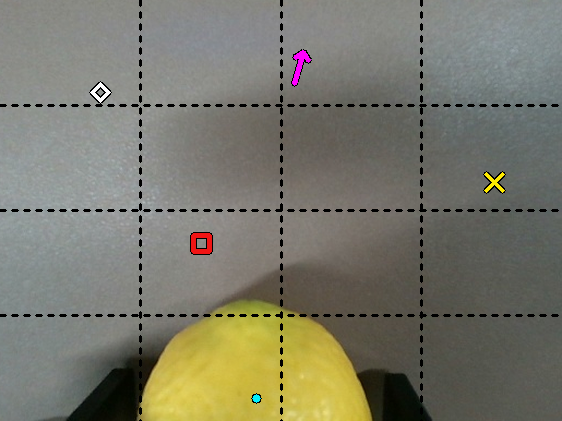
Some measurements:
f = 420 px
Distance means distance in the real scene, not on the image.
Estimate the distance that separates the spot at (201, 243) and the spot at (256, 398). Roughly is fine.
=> Approximately 6 centimeters.
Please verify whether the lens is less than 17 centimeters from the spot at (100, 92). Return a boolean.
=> true
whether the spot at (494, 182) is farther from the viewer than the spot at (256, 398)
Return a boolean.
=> true
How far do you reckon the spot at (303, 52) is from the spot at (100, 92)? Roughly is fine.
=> I get 6 centimeters.
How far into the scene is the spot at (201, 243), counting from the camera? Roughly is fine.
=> I'd say 14 centimeters.
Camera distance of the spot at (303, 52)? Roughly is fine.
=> About 13 centimeters from the camera.
